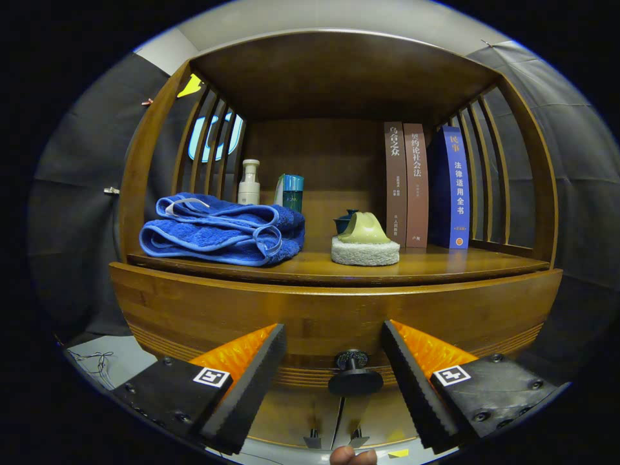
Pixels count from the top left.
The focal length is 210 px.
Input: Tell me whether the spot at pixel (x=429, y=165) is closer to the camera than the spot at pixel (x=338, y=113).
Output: Yes
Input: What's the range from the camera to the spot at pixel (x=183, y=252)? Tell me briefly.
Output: About 18.6cm.
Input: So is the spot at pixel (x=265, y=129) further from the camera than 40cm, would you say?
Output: Yes
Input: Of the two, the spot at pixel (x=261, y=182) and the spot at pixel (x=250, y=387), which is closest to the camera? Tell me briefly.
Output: The spot at pixel (x=250, y=387) is nearer the lens.
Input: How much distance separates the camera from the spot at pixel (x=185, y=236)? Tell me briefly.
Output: Roughly 18.6cm from the viewpoint.
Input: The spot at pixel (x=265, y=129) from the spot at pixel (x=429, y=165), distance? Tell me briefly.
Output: Roughly 42.2cm.
